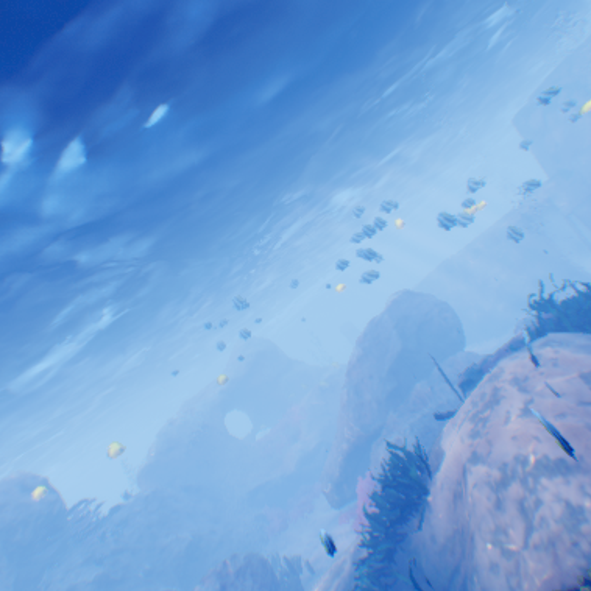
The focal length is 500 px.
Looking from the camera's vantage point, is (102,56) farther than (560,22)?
No

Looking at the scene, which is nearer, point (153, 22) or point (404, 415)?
point (153, 22)

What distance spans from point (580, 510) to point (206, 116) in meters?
11.3

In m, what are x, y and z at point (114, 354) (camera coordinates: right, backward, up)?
(-10.39, -28.45, -3.23)

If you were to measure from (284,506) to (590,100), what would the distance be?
23902 millimetres

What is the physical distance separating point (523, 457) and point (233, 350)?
105ft

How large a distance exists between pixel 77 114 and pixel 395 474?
10069 mm

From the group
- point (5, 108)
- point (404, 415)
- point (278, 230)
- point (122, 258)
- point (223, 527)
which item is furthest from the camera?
point (278, 230)

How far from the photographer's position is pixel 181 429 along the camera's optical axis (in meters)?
30.8

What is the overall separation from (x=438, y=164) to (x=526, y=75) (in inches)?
417

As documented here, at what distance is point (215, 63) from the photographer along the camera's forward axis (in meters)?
11.0

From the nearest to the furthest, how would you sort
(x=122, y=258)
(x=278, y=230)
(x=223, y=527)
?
(x=122, y=258) < (x=223, y=527) < (x=278, y=230)

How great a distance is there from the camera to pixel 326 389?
111ft

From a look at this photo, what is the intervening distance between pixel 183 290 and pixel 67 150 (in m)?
16.0

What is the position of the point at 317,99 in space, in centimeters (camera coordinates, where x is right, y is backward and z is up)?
(70, -1625, 668)

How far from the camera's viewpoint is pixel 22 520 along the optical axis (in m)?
19.7

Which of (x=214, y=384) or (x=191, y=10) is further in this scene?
(x=214, y=384)

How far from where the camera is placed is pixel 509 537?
26.5 ft

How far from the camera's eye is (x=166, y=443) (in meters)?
30.2

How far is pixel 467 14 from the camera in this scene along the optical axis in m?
18.3

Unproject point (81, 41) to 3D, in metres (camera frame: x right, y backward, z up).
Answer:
(-3.74, -8.10, 4.45)

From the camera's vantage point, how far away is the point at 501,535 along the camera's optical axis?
26.8ft

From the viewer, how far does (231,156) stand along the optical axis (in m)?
15.9
